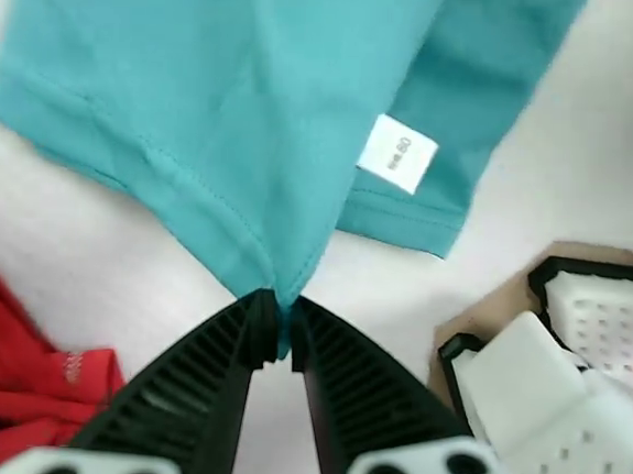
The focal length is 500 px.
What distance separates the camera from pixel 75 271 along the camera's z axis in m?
0.200

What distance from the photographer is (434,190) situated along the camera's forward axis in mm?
197

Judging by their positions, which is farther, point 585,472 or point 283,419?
point 283,419

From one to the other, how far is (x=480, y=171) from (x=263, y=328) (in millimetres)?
116

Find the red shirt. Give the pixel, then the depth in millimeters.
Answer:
[10,355], 198 millimeters

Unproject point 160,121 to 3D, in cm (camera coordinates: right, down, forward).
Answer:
(-5.4, -4.0, 17.2)

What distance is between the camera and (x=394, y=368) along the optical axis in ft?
0.323

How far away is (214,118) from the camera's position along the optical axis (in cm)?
17.0

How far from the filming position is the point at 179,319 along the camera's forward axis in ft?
0.707

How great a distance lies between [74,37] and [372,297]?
151mm

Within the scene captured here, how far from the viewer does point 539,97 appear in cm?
18.7

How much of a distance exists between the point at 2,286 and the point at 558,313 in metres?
0.232

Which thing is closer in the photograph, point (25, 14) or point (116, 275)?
point (25, 14)

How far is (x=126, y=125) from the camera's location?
17.1 centimetres

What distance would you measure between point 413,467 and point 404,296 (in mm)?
151

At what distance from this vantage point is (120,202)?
0.189 meters

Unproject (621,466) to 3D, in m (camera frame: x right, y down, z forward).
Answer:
(0.093, 0.070, 0.154)

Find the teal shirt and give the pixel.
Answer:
[239,114]

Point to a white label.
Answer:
(397, 153)
